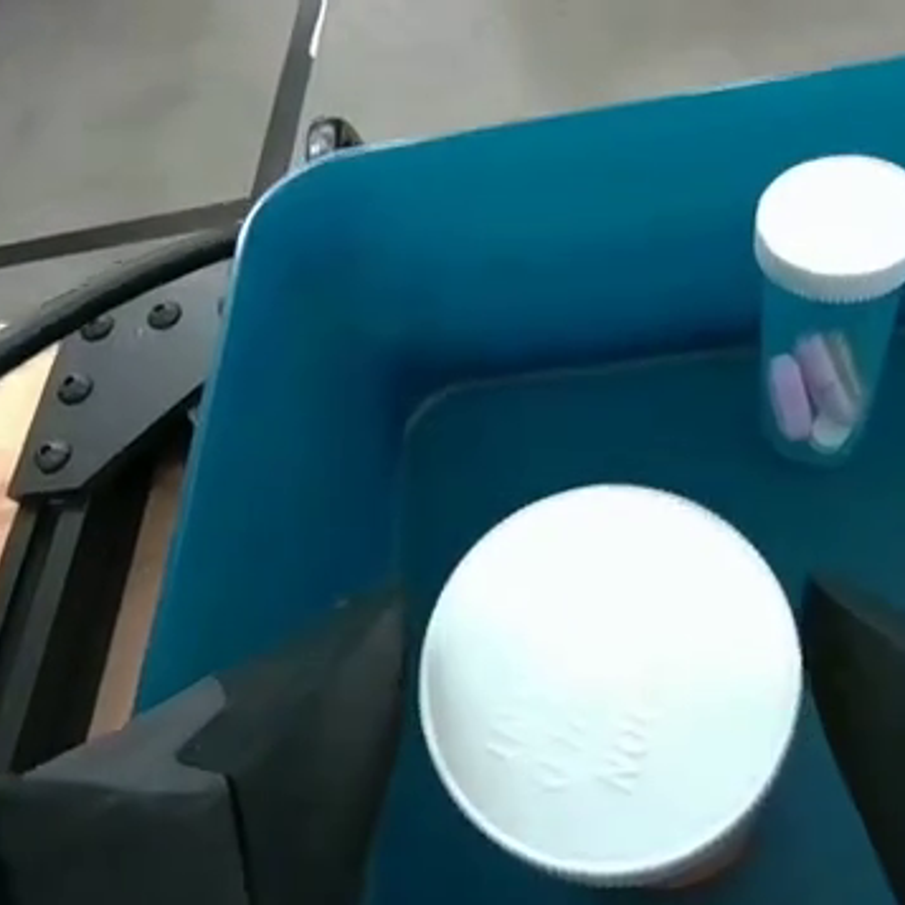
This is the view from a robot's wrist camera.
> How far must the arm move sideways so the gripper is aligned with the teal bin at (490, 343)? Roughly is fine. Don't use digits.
Two centimetres left
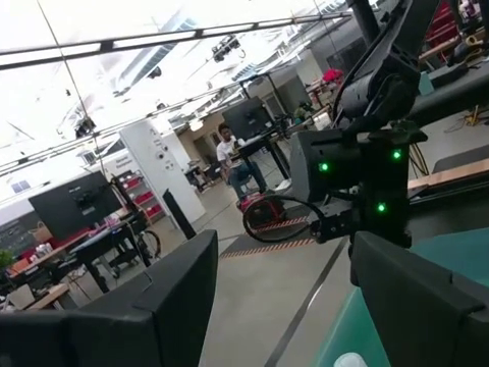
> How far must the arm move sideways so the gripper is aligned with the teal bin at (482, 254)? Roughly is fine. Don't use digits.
Twenty-six centimetres right
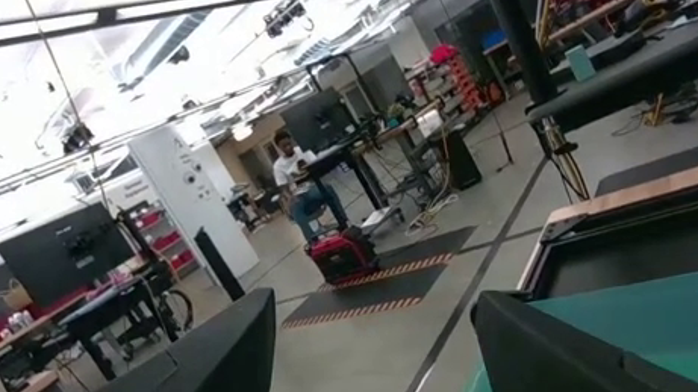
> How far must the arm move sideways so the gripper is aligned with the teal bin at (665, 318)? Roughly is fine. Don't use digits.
Twenty-six centimetres right
